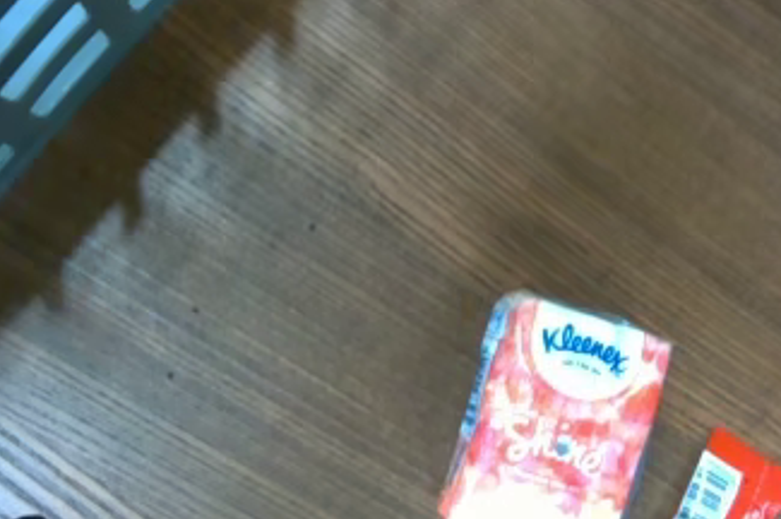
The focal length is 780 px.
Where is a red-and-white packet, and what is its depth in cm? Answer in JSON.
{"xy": [570, 376], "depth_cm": 23.6}
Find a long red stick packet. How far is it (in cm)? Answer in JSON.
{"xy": [736, 498], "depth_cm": 27.0}
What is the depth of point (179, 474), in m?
0.247
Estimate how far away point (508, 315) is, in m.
0.243
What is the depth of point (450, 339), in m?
0.260
